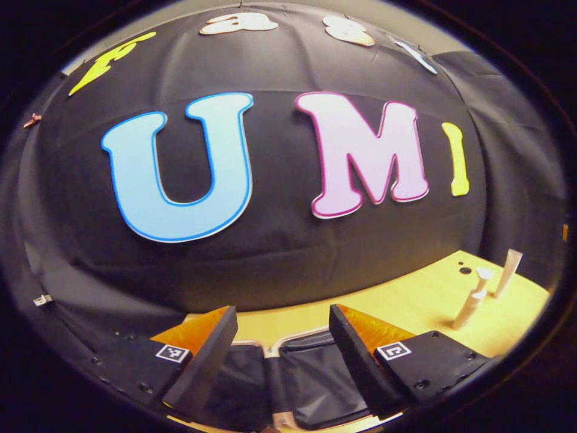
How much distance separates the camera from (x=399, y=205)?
438 millimetres

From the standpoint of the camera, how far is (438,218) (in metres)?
0.49

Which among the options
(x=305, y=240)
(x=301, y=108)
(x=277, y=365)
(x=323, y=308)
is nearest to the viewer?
(x=277, y=365)

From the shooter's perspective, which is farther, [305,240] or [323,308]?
[323,308]

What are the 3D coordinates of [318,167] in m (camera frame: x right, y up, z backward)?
(0.059, 0.109, -0.369)

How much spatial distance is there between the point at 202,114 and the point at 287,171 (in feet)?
0.69

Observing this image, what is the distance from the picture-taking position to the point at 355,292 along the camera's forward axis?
1.830 ft

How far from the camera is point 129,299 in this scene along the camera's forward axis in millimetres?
388

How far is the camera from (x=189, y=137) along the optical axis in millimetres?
302

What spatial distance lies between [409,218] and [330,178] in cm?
27.6

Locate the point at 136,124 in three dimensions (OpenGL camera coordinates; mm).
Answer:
(-308, 215, -258)

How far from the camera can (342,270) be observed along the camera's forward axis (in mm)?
484

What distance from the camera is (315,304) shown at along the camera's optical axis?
0.54 m

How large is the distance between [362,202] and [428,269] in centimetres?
47.8

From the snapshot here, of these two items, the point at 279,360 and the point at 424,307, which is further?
the point at 424,307

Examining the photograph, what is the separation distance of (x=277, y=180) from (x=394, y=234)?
1.142ft

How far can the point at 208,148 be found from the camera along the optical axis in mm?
313
